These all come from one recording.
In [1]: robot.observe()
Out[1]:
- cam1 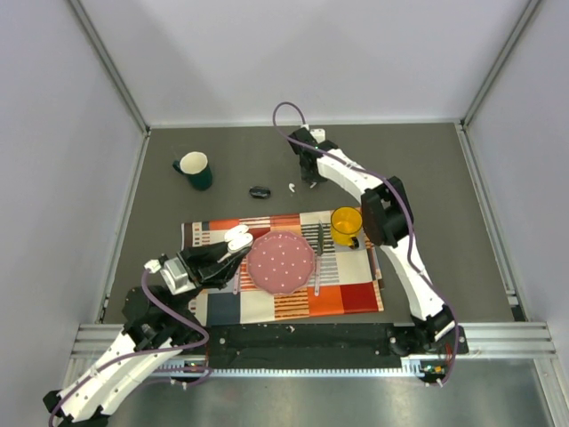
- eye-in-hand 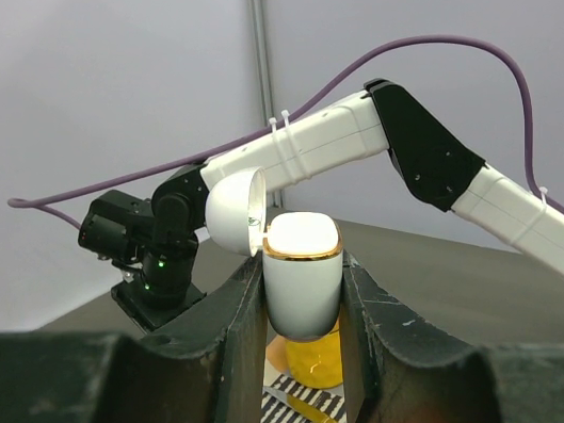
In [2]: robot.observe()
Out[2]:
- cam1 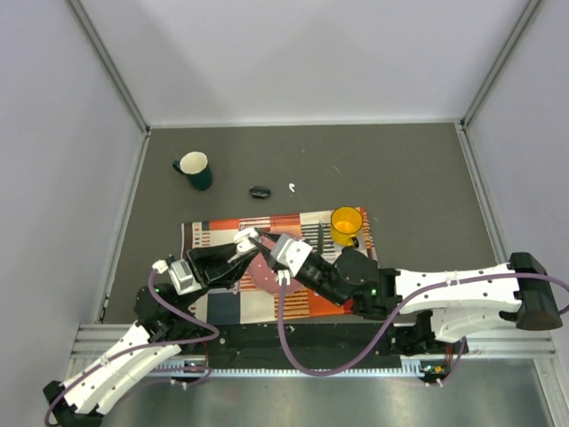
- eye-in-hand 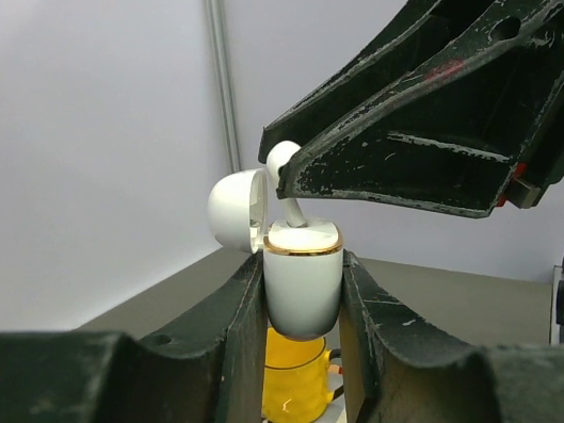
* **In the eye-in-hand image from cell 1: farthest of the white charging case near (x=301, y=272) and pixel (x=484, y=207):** Pixel (x=484, y=207).
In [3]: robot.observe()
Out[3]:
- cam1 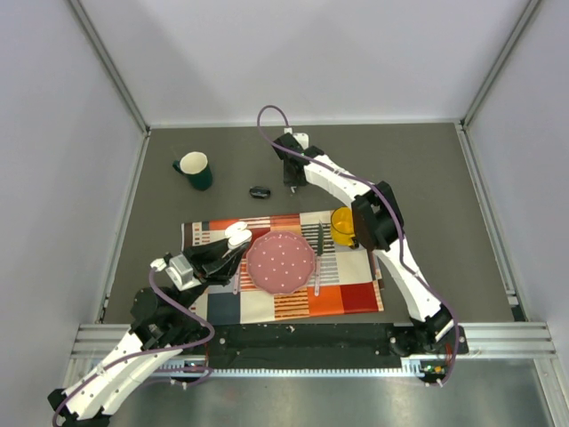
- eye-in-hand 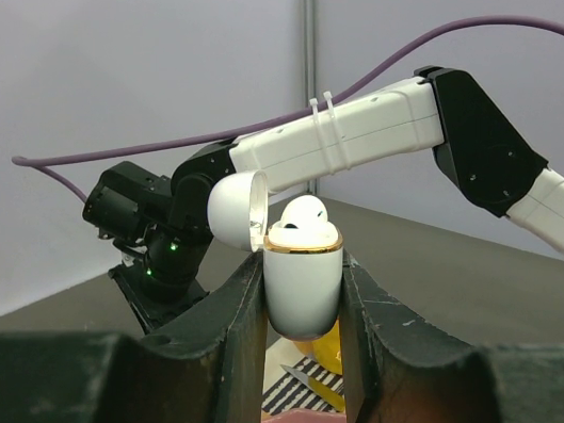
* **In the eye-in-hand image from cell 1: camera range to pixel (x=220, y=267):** 0.815 m.
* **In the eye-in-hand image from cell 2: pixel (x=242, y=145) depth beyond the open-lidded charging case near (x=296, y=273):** 0.950 m.
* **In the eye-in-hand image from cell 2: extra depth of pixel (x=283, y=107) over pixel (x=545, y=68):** 0.837 m.
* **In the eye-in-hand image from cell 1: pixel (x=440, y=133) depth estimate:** 0.361 m.
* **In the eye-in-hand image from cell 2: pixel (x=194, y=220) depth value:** 1.003 m.
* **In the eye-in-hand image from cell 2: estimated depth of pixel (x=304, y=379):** 0.447 m.
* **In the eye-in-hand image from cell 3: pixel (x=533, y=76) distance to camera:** 0.697 m.
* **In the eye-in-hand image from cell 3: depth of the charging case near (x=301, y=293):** 0.112 m.
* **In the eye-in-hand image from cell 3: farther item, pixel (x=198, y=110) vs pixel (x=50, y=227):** Pixel (x=198, y=110).
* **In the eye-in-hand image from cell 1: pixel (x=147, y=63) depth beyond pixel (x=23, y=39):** 0.163 m.
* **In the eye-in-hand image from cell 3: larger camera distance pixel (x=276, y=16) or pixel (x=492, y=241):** Pixel (x=276, y=16).
